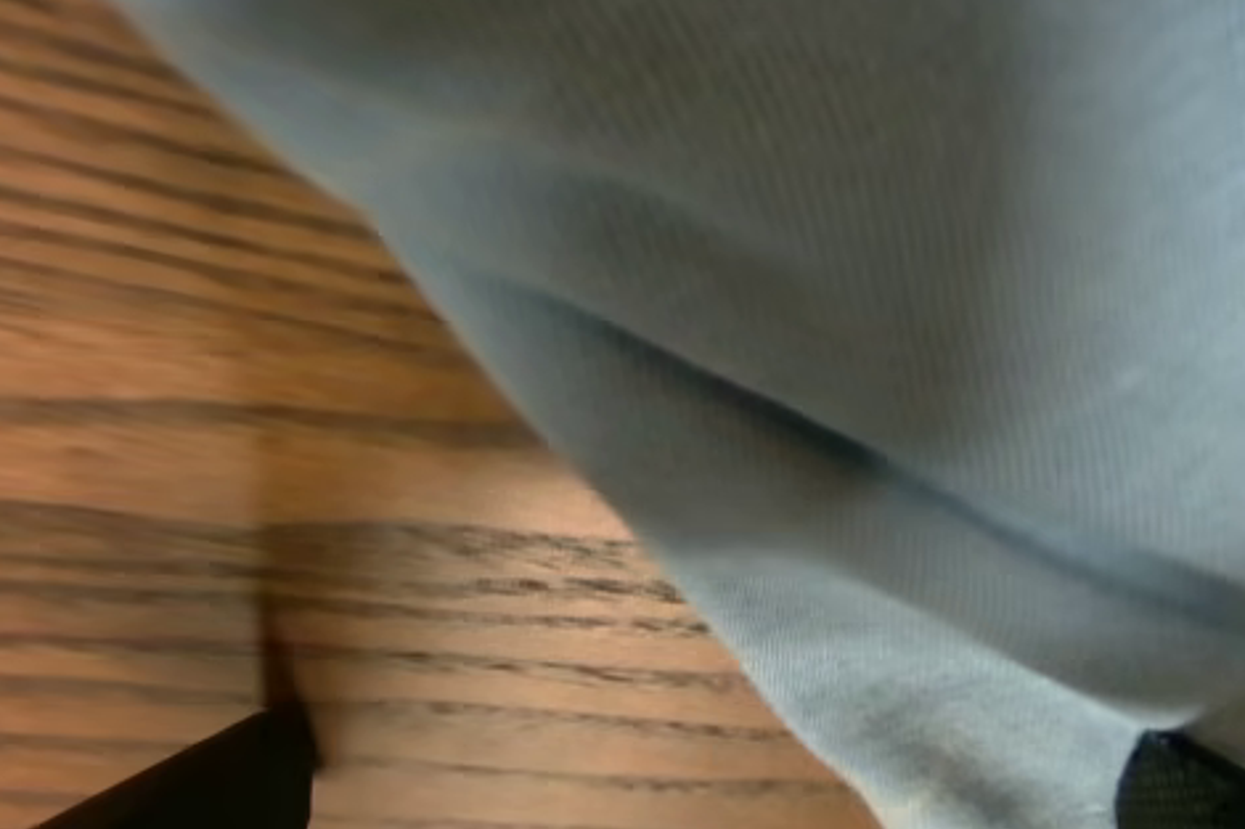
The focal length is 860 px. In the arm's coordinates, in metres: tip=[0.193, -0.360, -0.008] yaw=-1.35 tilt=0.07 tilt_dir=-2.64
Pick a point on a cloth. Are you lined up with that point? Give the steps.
Cloth: at (1010, 297)
Spot straight below the gripper: (711, 755)
Error right in the image ≈ 0.022 m
Error up in the image ≈ 0.054 m
Image right, in the arm's axes = (cos(yaw), sin(yaw)) = (cos(-1.35), sin(-1.35)) = (0.219, -0.976)
Image up, in the arm's axes = (-sin(yaw), cos(yaw)) = (0.976, 0.219)
Move = error right × image right + error up × image up = 0.022 × (0.219, -0.976) + 0.054 × (0.976, 0.219) = (0.058, -0.010) m
Target = tip + move = (0.193, -0.360) + (0.058, -0.010) = (0.251, -0.370) m
Distance to move = √(0.058² + (-0.010)²) = 0.059 m
Lined up (within 0.02 m)? 0.059 ≥ 0.02, so no
